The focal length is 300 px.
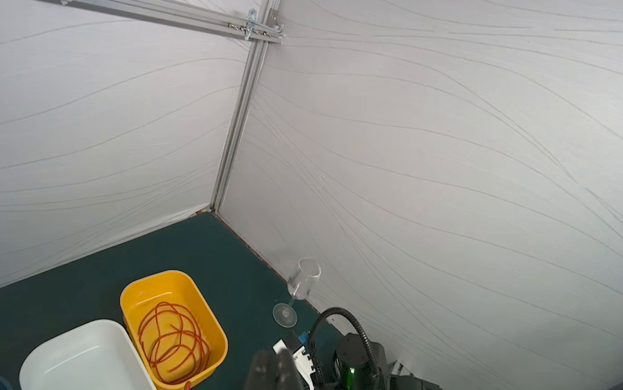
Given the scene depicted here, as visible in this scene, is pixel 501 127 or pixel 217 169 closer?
pixel 501 127

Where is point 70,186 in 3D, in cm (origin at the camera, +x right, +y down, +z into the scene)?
(-52.5, -1.8, 59.5)

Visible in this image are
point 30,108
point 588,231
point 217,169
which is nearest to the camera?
point 30,108

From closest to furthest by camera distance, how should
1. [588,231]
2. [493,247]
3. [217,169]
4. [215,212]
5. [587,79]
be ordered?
[587,79] < [588,231] < [493,247] < [217,169] < [215,212]

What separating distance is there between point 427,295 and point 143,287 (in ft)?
2.181

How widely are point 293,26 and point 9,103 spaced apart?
0.623m

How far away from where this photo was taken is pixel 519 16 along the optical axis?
1.880 ft

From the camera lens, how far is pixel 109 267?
27.56 inches

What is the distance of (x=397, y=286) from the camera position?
31.45 inches

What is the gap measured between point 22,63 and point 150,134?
28.6 centimetres

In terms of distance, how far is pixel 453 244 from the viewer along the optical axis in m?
0.709

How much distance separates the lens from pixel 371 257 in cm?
81.6

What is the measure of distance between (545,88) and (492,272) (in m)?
0.337

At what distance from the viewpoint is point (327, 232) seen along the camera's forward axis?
868 millimetres

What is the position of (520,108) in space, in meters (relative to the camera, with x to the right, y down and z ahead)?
(0.365, -0.144, 0.600)

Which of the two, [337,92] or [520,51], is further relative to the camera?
[337,92]

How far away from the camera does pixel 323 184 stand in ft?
2.751

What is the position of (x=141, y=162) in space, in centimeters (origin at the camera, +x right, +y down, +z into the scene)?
(-43.3, -7.7, 72.1)

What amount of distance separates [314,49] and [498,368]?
799 millimetres

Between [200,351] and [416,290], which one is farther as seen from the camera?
[416,290]

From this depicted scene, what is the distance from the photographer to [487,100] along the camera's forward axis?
0.621 meters

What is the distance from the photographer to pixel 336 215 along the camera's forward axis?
842 mm

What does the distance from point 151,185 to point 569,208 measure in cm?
90.9
